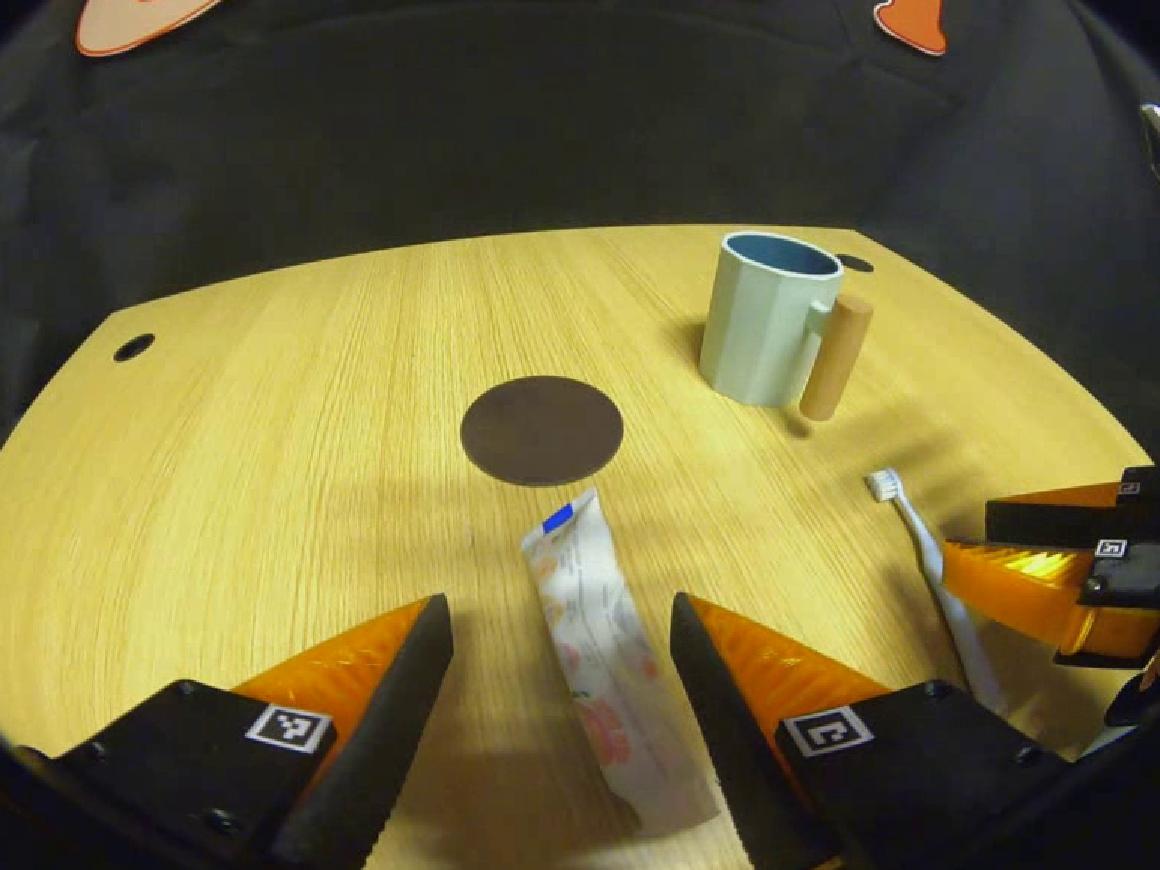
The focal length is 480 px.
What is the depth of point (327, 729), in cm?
6.5
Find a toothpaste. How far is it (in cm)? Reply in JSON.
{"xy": [613, 673], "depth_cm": 14.4}
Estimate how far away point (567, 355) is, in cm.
31.6
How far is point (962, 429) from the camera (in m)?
0.252
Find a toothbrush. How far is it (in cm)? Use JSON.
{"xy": [886, 488], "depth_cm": 21.1}
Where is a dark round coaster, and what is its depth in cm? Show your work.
Pixel: (545, 420)
Edges: (461, 431), (622, 431)
Size in pixels = 622 - 461 = 161 px
Physical size ≈ 8.7 cm
Depth = focal length * physical size / size in pixels = 480 * 8.7 / 161 = 25.9 cm
